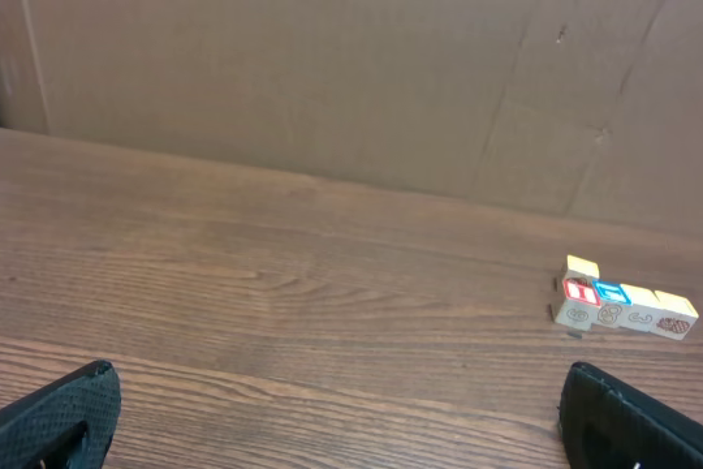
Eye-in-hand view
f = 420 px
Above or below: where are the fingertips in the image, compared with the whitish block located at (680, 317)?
below

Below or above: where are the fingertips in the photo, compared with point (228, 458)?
above

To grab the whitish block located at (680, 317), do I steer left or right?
right

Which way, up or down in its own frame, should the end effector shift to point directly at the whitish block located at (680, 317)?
down

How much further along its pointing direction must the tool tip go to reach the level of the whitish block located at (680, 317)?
24.4 cm

